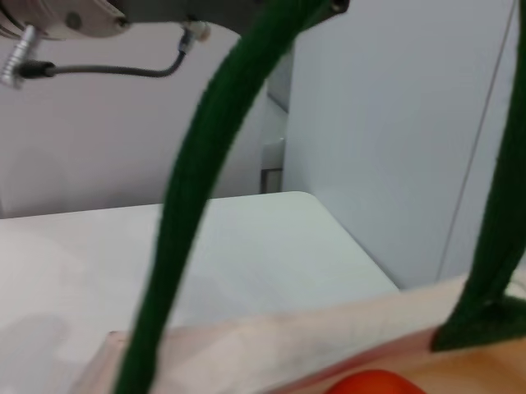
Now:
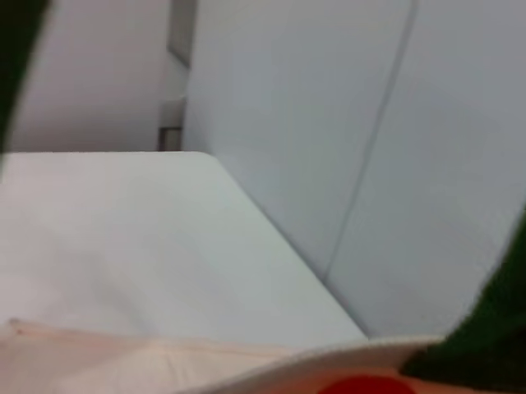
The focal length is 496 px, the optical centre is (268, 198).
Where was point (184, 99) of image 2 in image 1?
[283, 142]
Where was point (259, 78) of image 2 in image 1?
[352, 121]
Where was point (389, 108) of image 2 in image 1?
[482, 146]
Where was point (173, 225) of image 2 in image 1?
[278, 264]
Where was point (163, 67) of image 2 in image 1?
[263, 116]
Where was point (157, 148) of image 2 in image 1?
[260, 187]
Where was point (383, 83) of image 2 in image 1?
[473, 122]
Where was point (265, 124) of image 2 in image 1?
[360, 164]
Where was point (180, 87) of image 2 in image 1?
[279, 131]
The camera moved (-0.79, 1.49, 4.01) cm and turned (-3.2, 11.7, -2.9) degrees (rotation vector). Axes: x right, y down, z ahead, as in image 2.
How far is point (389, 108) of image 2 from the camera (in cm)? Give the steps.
In image 1: (482, 146)
Lens distortion: small
Corrected for the turn = (482, 146) rotated by (3.2, -11.7, 2.9) degrees = (374, 130)
Parallax in y = 130 - 108 = 22 px
Pixels from centre = 130 - 198 = -68 px
Depth = (focal length * move down - pixels from centre * move ahead) / parallax = (496 * 1.49 - (-68) * 4.01) / 22 = (739.04 - (-272.68)) / 22 = 1011.72 / 22 = 46.0 cm
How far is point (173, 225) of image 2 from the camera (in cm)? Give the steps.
In image 1: (278, 264)
Lens distortion: small
Corrected for the turn = (278, 264) rotated by (3.2, -11.7, 2.9) degrees = (173, 235)
Parallax in y = 235 - 225 = 10 px
Pixels from centre = 235 - 198 = 37 px
Depth = (focal length * move down - pixels from centre * move ahead) / parallax = (496 * 1.49 - 37 * 4.01) / 10 = (739.04 - 148.37) / 10 = 590.67 / 10 = 59.1 cm
